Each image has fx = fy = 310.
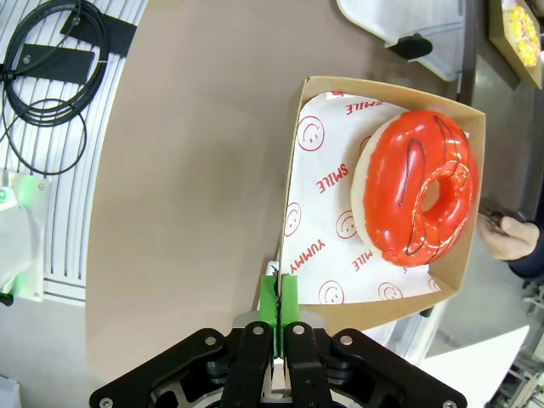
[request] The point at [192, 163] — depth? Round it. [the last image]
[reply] approx. 0.39 m
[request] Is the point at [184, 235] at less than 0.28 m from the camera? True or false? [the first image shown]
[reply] false
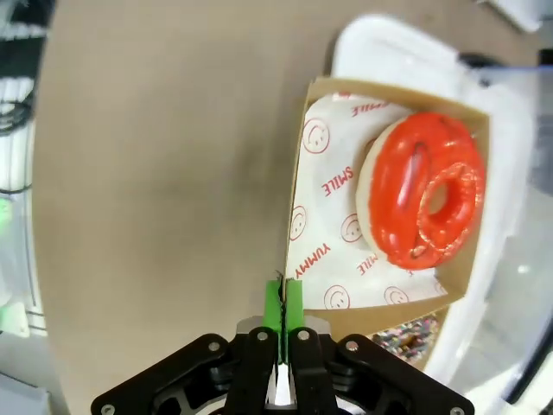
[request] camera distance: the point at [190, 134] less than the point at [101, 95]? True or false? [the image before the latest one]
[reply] true
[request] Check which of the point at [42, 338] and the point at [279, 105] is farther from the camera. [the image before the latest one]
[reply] the point at [42, 338]
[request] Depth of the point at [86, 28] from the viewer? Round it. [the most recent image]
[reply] approx. 0.20 m
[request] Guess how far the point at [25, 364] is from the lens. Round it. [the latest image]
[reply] approx. 0.90 m
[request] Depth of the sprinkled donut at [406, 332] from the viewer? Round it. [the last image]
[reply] approx. 0.31 m
